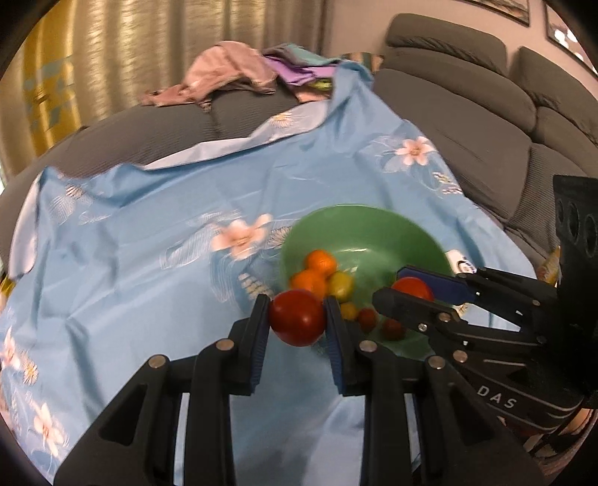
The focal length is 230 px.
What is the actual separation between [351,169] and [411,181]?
166 mm

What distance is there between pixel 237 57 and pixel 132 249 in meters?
0.534

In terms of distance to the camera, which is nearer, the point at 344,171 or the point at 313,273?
the point at 313,273

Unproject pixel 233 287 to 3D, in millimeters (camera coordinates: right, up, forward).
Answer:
(-83, -55, 278)

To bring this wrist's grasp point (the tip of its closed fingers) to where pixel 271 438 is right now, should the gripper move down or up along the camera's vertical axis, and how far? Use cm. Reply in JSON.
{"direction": "down", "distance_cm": 15.1}

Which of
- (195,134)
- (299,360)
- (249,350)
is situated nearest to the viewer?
(249,350)

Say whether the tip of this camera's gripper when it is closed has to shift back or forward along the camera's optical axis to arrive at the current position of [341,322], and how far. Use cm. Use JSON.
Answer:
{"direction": "back", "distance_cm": 3.7}

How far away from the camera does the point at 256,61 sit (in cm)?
44.6

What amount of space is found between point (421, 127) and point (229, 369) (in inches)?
30.61

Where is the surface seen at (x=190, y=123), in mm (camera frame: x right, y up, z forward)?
(-278, 306, 472)

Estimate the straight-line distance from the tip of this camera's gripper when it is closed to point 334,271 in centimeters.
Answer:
16.4

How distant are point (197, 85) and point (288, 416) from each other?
684 millimetres

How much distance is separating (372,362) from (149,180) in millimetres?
559

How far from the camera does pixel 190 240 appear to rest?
306 millimetres

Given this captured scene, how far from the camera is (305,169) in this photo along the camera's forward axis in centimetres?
52.4

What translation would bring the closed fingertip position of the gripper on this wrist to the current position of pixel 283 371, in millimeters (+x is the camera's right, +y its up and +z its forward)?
(-17, -95, 77)

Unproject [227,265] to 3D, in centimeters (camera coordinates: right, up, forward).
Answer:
(-9.2, -2.7, 28.0)

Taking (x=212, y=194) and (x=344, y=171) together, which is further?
(x=344, y=171)

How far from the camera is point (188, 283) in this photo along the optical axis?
0.285 meters

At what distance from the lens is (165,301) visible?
0.264 metres

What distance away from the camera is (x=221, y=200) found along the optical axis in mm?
412

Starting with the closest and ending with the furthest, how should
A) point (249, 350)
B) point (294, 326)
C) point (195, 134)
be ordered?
point (249, 350) → point (294, 326) → point (195, 134)

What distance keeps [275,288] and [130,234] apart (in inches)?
12.08

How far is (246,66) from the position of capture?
45.4 centimetres

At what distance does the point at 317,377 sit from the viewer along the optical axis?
0.628 ft

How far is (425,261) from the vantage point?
0.269 m

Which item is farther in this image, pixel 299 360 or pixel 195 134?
pixel 195 134
